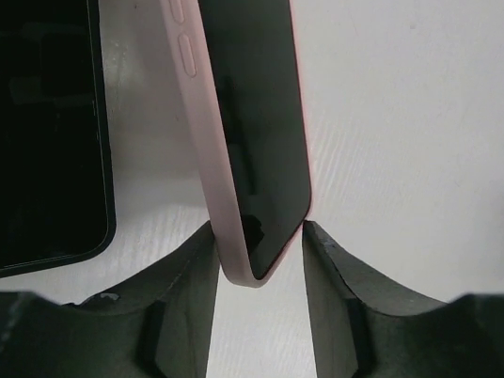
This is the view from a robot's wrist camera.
Operator: To get my fingers lined up with the phone at x=224, y=3, which way and how far do I move sideways? Give it in m.
Robot: left by 0.010 m
Operator: Robot, how far forward along the approach axis is the phone at x=224, y=3 from your fingertips?
Options: 0.023 m | 0.011 m
Robot: 0.023 m
